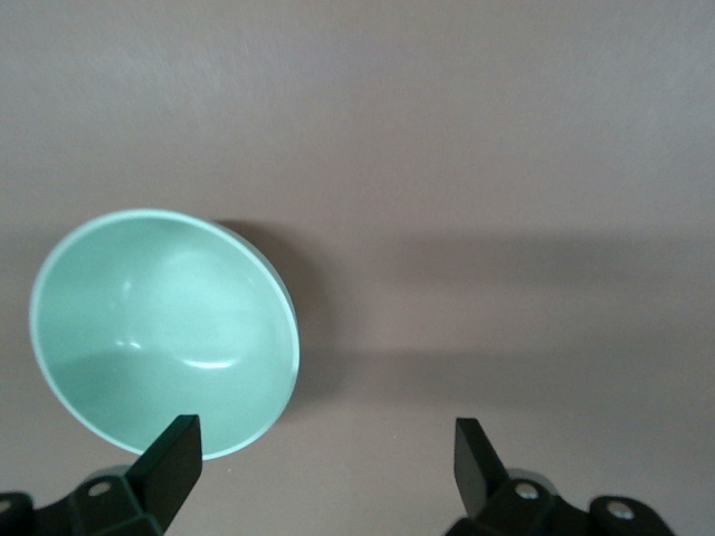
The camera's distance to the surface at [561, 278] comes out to 25.3 cm.
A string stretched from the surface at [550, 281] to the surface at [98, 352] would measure 26.8 cm.
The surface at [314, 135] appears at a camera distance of 23.8 cm.
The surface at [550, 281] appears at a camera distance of 25.4 cm.
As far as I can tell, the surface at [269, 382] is 25.2 cm from the camera.
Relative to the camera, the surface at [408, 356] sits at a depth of 27.0 cm.
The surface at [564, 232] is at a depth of 24.6 cm.
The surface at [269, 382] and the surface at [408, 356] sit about 8.5 cm from each other.
